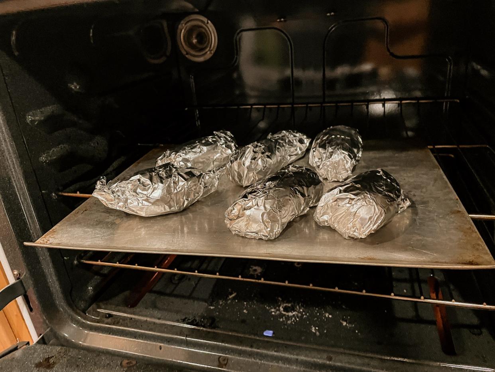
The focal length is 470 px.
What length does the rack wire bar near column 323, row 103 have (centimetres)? approx. 49.8 cm
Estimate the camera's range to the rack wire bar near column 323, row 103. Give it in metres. approx. 0.870 m
